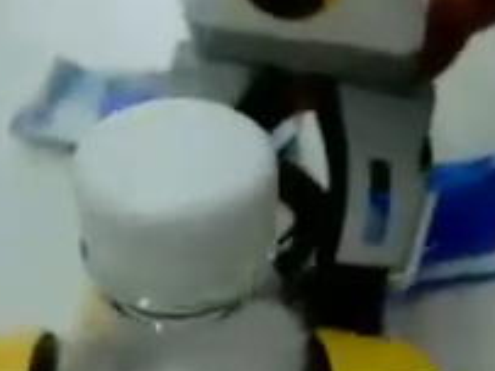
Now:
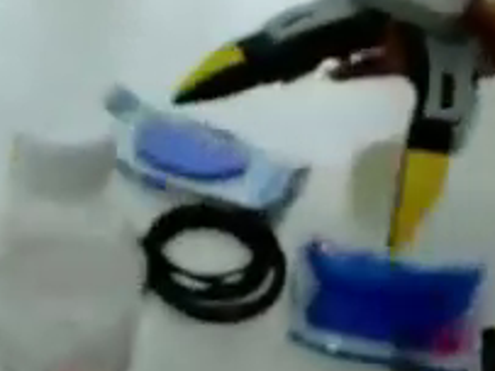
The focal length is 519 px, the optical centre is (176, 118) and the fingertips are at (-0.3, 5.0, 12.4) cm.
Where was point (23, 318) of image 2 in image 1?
out of view
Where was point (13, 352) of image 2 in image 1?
out of view
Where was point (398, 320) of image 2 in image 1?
[468, 229]
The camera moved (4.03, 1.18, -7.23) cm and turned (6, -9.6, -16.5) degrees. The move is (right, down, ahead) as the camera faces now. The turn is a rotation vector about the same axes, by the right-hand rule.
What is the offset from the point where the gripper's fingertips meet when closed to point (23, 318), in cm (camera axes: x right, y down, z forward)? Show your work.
Same point in image 1: out of view, so can't triangulate
Depth by eye ≈ 15.6 cm
Right of the camera ≈ -5.1 cm
Down from the camera ≈ 6.6 cm
Offset = (right, down, depth) − fingertips = (-5.1, 6.6, 15.6) − (-0.3, 5.0, 12.4) = (-4.8, 1.6, 3.2) cm
Would closing now pinch that exact spot? no
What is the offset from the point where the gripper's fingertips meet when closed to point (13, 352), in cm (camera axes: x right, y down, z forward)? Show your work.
Same point in image 1: out of view, so can't triangulate
Depth by eye ≈ 16.2 cm
Right of the camera ≈ -5.7 cm
Down from the camera ≈ 8.2 cm
Offset = (right, down, depth) − fingertips = (-5.7, 8.2, 16.2) − (-0.3, 5.0, 12.4) = (-5.4, 3.2, 3.8) cm
Would closing now pinch that exact spot? no
